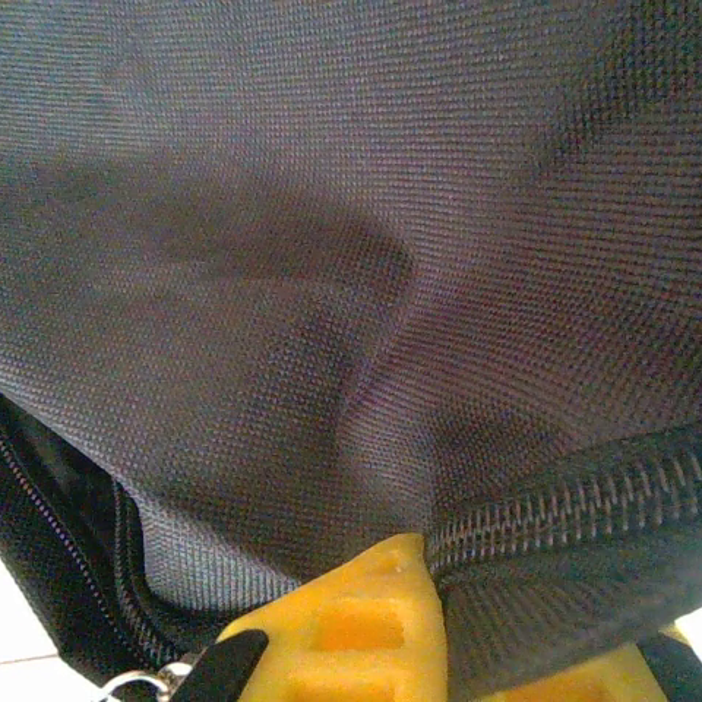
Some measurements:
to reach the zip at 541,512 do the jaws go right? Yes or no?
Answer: yes
